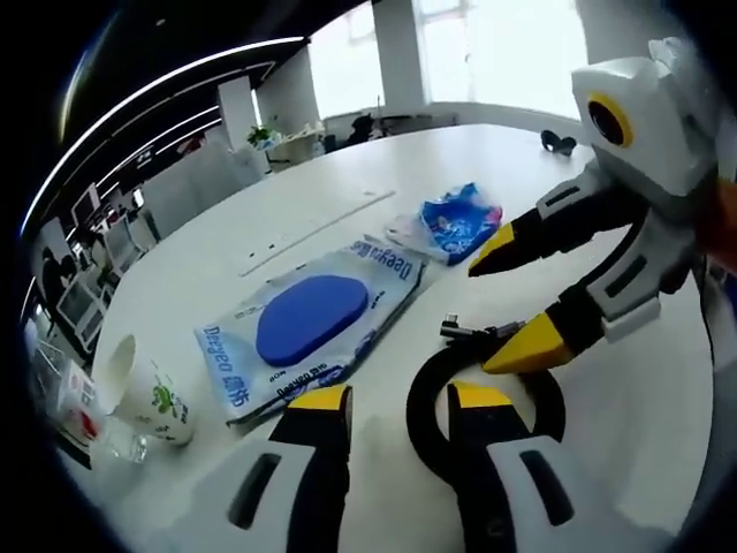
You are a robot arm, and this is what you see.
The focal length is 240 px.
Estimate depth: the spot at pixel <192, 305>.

The depth is 25.0 centimeters.

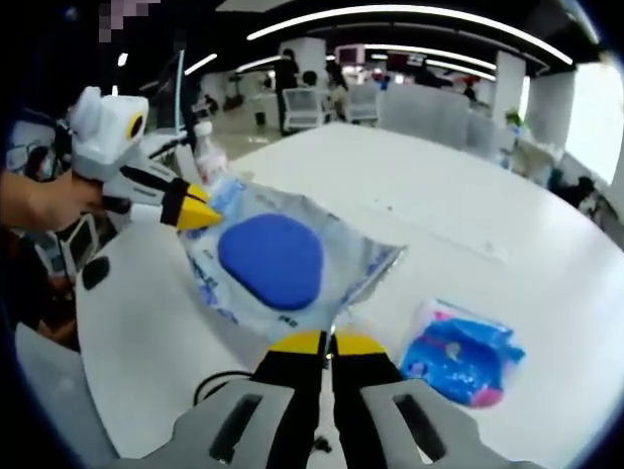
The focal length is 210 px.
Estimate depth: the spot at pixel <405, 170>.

The depth is 49.4 centimeters.

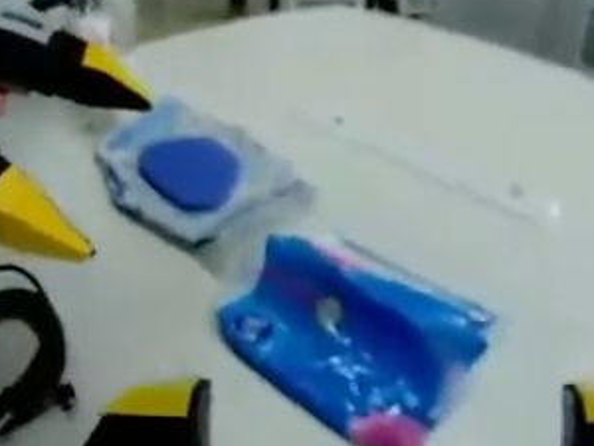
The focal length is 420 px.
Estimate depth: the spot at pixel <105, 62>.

The depth is 19.4 centimeters.

